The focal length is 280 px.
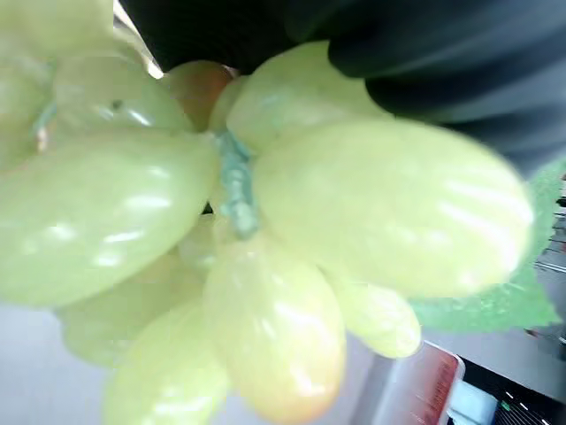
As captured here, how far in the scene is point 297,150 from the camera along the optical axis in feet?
0.206

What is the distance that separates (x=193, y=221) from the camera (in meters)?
0.069

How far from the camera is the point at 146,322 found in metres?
0.086

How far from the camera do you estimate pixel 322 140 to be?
0.061 meters

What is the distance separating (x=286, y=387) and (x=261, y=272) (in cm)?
2.6

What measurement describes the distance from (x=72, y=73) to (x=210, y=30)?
0.126ft

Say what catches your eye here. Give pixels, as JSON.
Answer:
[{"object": "green grapes", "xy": [265, 230]}]

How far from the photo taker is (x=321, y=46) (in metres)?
0.062

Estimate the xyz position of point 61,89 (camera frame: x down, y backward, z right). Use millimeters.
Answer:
(-35, -70, -58)

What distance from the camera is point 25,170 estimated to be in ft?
0.188

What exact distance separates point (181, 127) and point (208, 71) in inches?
1.28

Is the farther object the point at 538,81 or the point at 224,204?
the point at 224,204

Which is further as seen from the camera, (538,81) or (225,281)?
(225,281)

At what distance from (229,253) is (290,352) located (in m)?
0.027

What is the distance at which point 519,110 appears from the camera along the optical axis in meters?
0.053

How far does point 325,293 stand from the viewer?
2.77 inches

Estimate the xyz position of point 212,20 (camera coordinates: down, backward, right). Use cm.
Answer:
(-5.8, -7.7, -2.1)
